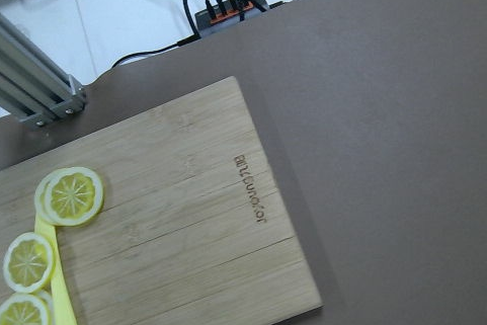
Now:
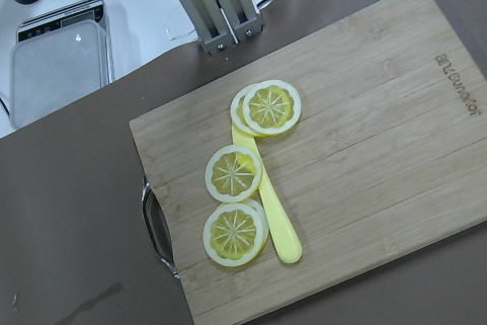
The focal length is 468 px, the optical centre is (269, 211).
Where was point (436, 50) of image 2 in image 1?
[237, 150]
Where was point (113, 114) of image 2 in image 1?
out of view
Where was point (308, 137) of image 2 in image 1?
[106, 229]
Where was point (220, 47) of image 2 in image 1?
[39, 123]
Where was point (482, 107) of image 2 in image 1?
[268, 215]
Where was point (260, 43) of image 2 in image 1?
[81, 121]
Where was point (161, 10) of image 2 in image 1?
hidden
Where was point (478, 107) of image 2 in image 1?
[265, 215]
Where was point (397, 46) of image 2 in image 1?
[202, 142]
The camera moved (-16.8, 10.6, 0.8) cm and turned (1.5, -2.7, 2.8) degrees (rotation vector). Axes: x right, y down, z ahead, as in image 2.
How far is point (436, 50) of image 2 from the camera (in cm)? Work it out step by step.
Match in image 1: (237, 150)
Lens distortion: small
Corrected for the turn = (237, 150) rotated by (-1.5, 2.7, -2.8) degrees = (257, 164)
Disparity in x = 257 − 436 = -179 px
Pixels from centre = 257 − 269 = -12 px
Depth = (focal length × move right − pixels from centre × move ahead) ÷ disparity = (468 × (-16.8) − (-12) × 0.8) ÷ (-179) = (-7862.4 − (-9.6)) ÷ (-179) = -7852.8 ÷ (-179) = 43.9 cm
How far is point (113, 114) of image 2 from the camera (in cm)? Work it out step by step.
Match in image 1: out of view, so can't triangulate
Depth ≈ 51.9 cm
